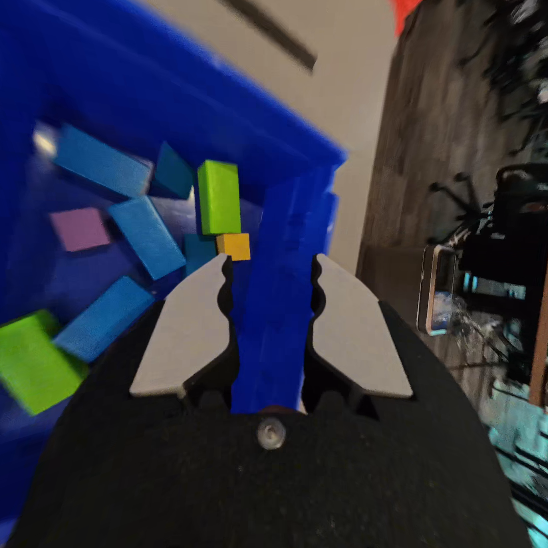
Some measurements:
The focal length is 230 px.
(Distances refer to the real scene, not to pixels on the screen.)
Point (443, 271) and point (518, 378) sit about fifty-seven centimetres from each other.
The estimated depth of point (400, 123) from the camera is one hundred forty-six centimetres.
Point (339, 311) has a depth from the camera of nine centimetres.
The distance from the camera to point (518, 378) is one hundred five centimetres.
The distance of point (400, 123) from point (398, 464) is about one hundred eighty-nine centimetres.
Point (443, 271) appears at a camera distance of one hundred thirteen centimetres.
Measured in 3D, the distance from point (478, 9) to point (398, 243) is two hundred eleven centimetres.
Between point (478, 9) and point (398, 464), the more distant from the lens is point (478, 9).
